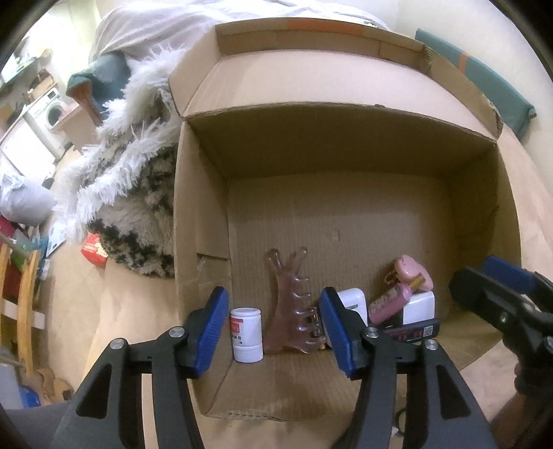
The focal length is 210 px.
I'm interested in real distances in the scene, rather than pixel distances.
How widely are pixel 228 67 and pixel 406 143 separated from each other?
0.171 meters

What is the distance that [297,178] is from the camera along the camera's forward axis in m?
0.205

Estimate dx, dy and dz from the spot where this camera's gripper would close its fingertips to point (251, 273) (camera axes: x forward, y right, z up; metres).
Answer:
(0.063, -0.021, -0.001)

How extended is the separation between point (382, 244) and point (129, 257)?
0.273 metres

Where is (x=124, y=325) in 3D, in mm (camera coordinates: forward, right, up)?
(187, -174, -106)

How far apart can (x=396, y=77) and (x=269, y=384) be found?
28.6 cm

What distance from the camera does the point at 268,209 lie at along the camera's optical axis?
0.202 meters

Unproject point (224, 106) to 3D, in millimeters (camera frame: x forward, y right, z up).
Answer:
(107, -30, 76)

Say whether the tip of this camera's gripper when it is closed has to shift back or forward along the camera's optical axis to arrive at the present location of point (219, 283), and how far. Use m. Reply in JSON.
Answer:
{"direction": "forward", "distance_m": 0.029}

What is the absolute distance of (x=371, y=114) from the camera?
0.364ft

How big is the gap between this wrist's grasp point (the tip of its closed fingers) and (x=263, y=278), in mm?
63

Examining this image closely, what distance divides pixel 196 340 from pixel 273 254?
12.9cm

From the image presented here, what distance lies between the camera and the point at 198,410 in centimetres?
8.3

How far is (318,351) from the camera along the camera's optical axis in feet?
0.565

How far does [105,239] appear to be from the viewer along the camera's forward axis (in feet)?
0.627

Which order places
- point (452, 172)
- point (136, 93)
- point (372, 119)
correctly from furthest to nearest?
point (452, 172), point (136, 93), point (372, 119)

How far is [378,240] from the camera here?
7.63 inches

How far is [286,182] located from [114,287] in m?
0.245

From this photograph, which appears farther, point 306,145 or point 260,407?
point 306,145

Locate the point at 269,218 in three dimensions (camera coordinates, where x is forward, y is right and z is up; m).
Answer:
(0.200, -0.004, 0.015)

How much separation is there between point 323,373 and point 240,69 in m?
0.255

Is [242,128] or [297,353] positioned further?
[297,353]

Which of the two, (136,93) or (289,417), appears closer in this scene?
(289,417)

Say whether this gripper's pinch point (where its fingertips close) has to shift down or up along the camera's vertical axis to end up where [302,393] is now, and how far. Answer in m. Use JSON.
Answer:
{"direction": "down", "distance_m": 0.067}

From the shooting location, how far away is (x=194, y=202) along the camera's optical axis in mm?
122

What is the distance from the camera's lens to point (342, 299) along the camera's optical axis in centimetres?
17.0

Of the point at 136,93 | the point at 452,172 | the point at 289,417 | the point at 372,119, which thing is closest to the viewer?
the point at 289,417
